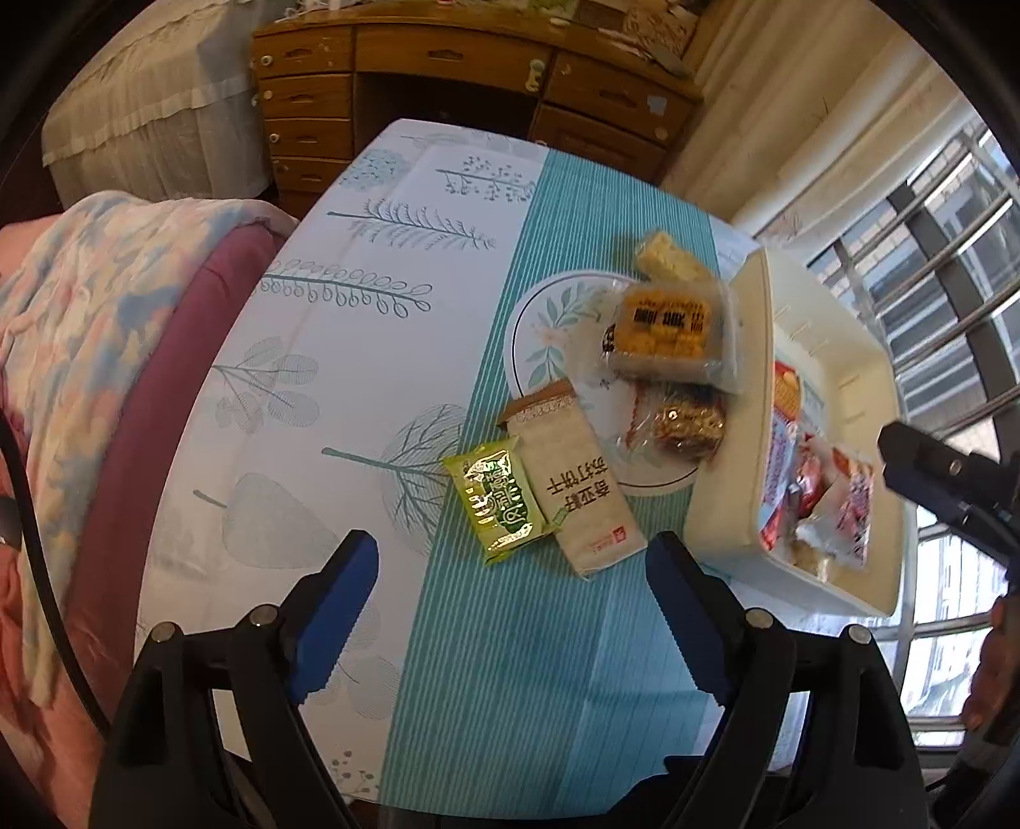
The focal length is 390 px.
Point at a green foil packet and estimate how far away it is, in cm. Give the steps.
Location: (501, 504)
Edges: (477, 447), (522, 546)
Size in pixels = sqrt((522 - 477)^2 + (546 - 447)^2) = 109 px
Actual size ≈ 6.7 cm
Distance = focal length * actual size / size in pixels = 390 * 6.7 / 109 = 24.0 cm
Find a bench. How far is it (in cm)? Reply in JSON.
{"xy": [510, 670], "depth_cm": 21.8}
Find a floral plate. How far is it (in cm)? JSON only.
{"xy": [542, 332], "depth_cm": 30.5}
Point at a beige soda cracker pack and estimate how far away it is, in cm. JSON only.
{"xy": [574, 485], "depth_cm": 25.3}
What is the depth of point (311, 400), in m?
0.249
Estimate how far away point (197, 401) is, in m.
0.229
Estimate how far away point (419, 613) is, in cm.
22.0
